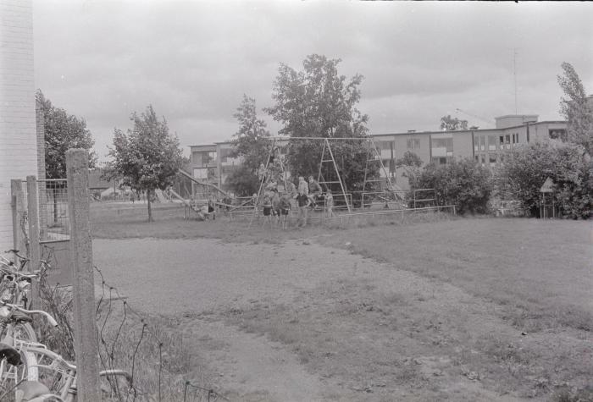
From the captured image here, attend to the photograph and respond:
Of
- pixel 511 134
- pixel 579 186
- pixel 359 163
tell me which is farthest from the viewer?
pixel 511 134

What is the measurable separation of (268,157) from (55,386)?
17.2 metres

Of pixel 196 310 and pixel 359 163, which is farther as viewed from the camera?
pixel 359 163

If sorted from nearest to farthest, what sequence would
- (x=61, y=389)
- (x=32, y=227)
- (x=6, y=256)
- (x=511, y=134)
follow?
1. (x=61, y=389)
2. (x=32, y=227)
3. (x=6, y=256)
4. (x=511, y=134)

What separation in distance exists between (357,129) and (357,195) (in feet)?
17.5

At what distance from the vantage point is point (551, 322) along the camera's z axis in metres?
6.45

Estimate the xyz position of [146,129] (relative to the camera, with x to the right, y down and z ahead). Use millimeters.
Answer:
(-7121, -3389, 27109)

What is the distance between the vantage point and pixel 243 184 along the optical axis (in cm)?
4162

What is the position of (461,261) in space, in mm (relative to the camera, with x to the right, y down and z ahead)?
(3109, 1151, 10742)

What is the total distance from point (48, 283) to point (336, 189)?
867 inches

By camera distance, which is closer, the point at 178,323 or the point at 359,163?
the point at 178,323

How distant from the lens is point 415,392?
472cm

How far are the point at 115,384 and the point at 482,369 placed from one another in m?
3.23

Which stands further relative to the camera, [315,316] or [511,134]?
[511,134]

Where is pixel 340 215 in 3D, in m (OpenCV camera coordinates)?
(1.52, 0.50, 19.88)

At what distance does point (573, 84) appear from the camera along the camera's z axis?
23.2 metres

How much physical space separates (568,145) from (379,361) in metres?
20.0

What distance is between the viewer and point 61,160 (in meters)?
24.7

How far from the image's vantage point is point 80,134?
27531mm

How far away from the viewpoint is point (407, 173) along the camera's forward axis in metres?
26.2

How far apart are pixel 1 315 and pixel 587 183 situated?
72.4ft

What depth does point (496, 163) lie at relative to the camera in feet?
83.3

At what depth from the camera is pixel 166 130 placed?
28344mm
